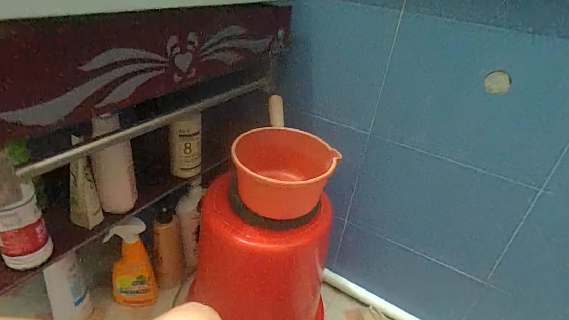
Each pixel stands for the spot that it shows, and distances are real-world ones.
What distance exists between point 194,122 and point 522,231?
72.6 cm

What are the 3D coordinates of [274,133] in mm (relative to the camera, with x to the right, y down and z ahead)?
(-21, -55, 706)

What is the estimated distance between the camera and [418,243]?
2.794 ft

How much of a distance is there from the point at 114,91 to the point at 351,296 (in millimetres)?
784

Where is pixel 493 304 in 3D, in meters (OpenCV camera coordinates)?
(0.487, 0.336, 0.799)

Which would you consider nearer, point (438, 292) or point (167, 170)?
point (167, 170)

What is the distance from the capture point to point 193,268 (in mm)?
983

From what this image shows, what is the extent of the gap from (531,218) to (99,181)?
84.8 cm

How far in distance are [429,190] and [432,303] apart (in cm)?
29.4

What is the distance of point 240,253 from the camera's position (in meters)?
0.65

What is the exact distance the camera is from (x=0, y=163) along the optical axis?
33.4cm

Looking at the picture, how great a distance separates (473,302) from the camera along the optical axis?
81.8cm

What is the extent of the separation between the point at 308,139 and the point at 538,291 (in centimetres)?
60.7

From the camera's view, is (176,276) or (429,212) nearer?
(429,212)

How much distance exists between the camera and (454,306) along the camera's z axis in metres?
0.84

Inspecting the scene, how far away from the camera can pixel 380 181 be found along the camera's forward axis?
2.831ft

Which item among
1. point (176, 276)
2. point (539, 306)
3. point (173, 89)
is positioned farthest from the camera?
point (176, 276)

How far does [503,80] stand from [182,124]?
0.62m

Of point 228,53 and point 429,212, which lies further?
point 429,212

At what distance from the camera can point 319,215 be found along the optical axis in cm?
70.2

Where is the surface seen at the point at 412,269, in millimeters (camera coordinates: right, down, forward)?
(324, 276, 868)

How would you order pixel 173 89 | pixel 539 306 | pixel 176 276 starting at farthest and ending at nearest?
pixel 176 276, pixel 539 306, pixel 173 89

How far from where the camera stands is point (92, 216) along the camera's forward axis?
640 millimetres
